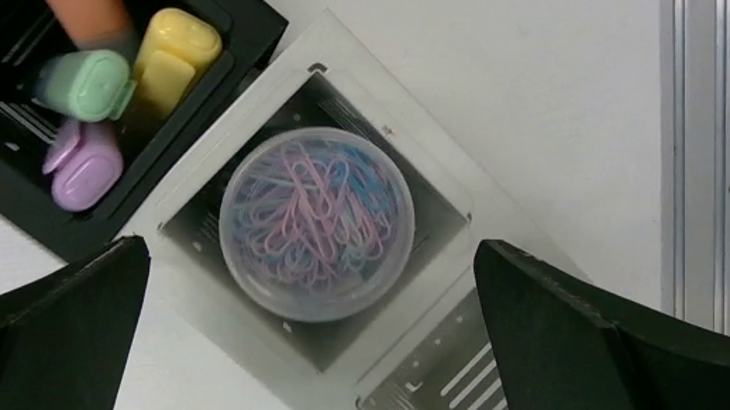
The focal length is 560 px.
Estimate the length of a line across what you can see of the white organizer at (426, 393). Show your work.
Real span ≈ 10.3 cm
Edges: (289, 403), (498, 188)
Apparent span = sqrt((498 - 289)^2 + (403 - 188)^2) = 300 px
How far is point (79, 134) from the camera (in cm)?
17.5
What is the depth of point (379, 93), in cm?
18.3
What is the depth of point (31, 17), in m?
0.227
